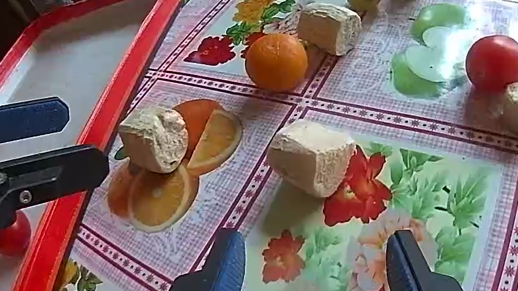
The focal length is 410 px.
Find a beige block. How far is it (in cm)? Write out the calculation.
Pixel: (309, 154)
Opposite edges: (271, 142), (346, 170)
Size in the image = √((346 − 271)² + (170 − 142)²) = 80 px
Physical size ≈ 3.5 cm
Depth = focal length × physical size / size in the image = 410 × 3.5 / 80 = 17.9 cm
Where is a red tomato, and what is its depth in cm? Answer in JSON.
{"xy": [493, 59], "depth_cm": 18.2}
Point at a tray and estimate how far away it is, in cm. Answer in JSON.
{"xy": [85, 53], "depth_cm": 33.6}
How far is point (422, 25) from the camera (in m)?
0.245
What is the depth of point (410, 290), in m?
0.092
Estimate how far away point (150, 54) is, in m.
0.289
